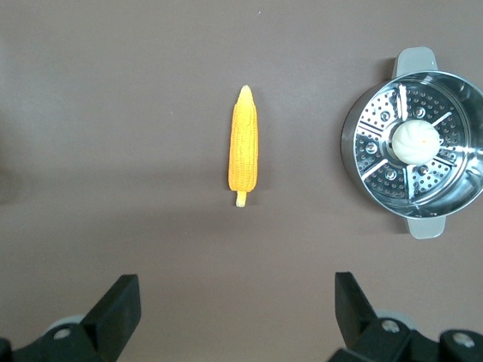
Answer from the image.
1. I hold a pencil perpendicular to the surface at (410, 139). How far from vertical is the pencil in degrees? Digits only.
20
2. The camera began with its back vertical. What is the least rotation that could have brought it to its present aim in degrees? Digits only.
80
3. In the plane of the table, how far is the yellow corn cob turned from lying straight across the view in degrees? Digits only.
90
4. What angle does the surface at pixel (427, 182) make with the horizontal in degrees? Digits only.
2
